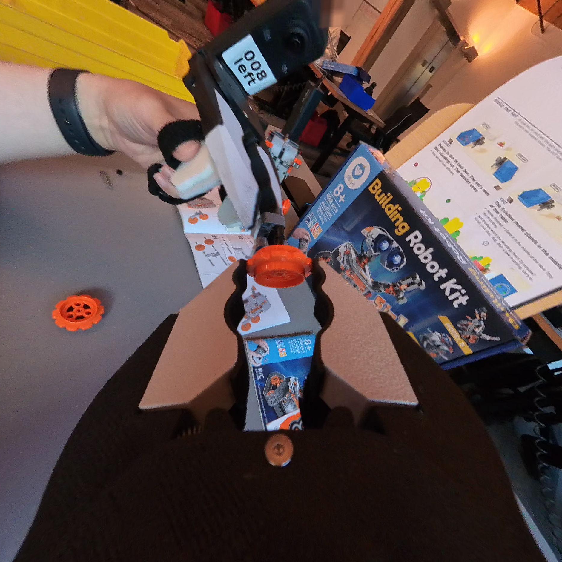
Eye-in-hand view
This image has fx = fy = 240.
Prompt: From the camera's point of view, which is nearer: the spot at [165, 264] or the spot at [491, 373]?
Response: the spot at [165, 264]

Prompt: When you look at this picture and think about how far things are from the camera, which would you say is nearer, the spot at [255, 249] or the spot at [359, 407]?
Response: the spot at [359, 407]

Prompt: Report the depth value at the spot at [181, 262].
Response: approx. 353 mm

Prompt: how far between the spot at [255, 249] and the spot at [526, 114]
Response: approx. 464 mm

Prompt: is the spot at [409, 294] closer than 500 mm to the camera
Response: yep

